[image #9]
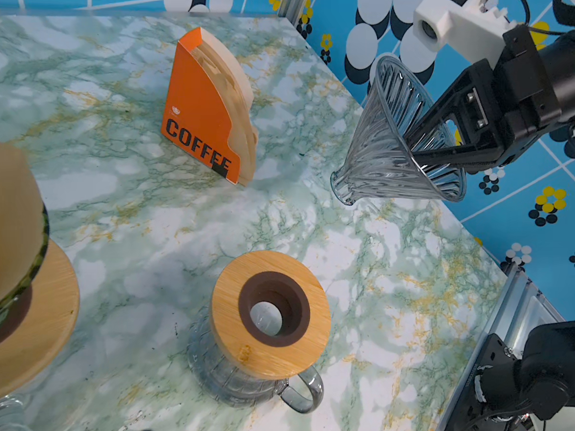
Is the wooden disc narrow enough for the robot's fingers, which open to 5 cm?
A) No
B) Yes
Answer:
A
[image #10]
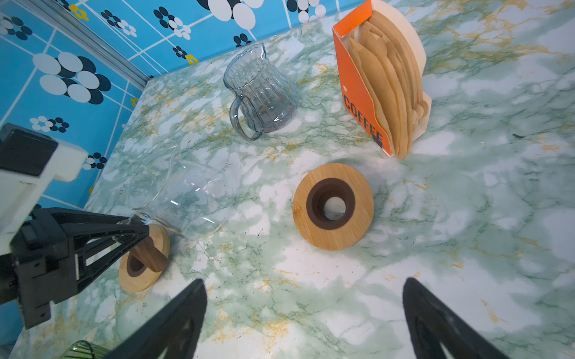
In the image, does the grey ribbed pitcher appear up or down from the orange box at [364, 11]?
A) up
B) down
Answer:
B
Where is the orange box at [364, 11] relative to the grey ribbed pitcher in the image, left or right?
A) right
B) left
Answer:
A
